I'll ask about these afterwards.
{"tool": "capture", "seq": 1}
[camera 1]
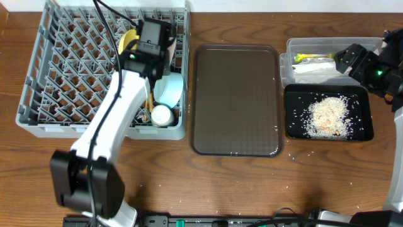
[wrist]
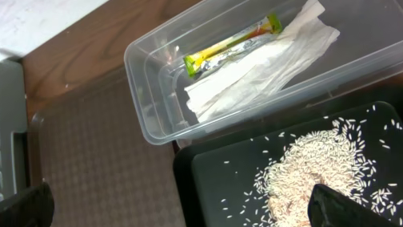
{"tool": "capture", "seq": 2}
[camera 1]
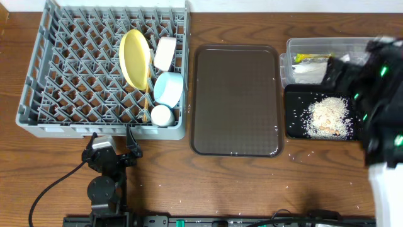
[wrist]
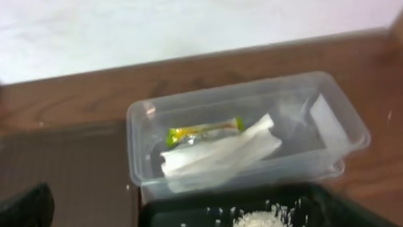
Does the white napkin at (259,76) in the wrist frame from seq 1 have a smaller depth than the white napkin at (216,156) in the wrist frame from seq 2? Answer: yes
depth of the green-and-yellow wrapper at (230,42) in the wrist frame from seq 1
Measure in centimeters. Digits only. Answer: 34.7
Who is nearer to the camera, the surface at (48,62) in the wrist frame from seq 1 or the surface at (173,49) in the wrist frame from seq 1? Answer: surface at (173,49) in the wrist frame from seq 1
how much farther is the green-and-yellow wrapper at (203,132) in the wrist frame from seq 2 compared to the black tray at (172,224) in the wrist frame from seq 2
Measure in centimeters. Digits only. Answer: 5.9
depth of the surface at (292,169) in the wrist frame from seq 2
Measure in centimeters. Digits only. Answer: 39.9
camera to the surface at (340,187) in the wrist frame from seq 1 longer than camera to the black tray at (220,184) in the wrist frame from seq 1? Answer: no
